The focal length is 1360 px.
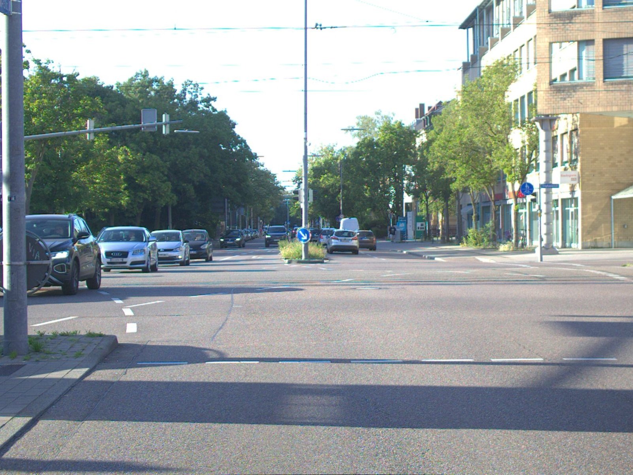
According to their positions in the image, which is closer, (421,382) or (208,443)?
(208,443)

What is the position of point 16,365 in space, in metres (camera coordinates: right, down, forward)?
(-2.94, 1.24, 13.33)

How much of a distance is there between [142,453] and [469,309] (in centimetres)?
1162

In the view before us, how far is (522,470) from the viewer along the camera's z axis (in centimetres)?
802

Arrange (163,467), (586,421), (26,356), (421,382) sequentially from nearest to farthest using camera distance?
(163,467) < (586,421) < (421,382) < (26,356)

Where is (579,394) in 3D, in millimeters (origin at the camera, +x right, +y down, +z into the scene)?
(2194, 1295, 11283)

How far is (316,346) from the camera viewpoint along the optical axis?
1503 centimetres

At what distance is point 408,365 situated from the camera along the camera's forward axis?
43.3ft

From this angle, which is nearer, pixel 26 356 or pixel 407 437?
pixel 407 437

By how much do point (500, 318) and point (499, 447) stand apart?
31.4ft

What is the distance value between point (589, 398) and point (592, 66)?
57.1m

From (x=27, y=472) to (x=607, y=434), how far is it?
388 cm

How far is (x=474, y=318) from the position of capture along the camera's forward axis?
18382 mm

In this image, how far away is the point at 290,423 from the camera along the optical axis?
968cm

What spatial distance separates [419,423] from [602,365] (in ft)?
13.2

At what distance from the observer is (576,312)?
19.5m

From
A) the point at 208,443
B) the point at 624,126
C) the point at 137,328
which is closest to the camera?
the point at 208,443

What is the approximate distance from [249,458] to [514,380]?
423 centimetres

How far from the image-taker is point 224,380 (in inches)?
485

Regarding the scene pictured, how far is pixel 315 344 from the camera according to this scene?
1532 centimetres

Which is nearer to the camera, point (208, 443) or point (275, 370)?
point (208, 443)

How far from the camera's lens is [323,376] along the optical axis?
1234 cm

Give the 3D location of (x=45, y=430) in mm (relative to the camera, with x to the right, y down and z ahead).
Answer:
(-1890, 1334, 9465)
